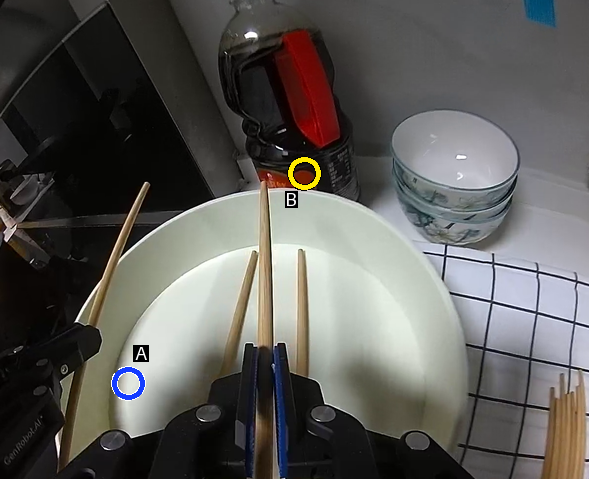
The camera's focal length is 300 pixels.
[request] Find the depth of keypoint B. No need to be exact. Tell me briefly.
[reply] Somewhere near 25 cm.
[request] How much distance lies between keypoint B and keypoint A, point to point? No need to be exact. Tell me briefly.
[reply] roughly 24 cm
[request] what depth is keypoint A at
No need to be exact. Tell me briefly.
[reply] 21 cm or so.
